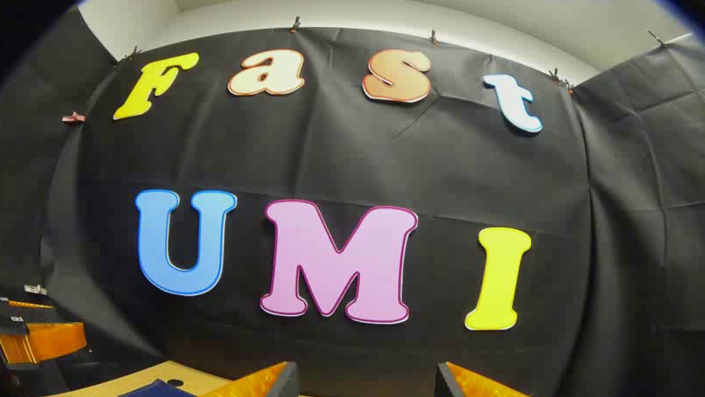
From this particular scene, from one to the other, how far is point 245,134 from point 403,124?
1.326 ft

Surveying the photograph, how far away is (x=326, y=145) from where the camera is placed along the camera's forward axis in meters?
0.665

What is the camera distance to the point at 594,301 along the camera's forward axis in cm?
58.1

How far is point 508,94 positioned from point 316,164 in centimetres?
63.1

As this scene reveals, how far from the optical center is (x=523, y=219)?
0.639 m

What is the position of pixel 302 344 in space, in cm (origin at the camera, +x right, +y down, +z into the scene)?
(-12.7, 39.6, 58.3)

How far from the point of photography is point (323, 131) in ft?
2.214

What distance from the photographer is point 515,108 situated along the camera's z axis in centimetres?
70.5

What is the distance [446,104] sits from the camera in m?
0.702

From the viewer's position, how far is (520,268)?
61.9 cm

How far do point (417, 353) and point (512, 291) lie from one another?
0.311 meters

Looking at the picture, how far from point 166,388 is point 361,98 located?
1.057m

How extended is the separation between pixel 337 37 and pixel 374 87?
0.283 metres

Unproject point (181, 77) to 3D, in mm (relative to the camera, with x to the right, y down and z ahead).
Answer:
(-580, -500, 738)

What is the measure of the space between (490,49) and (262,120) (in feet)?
2.813

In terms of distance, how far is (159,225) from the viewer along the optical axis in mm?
623

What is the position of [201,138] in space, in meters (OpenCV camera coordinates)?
(-0.413, -0.201, 0.674)

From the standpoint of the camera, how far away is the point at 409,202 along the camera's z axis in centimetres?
63.9
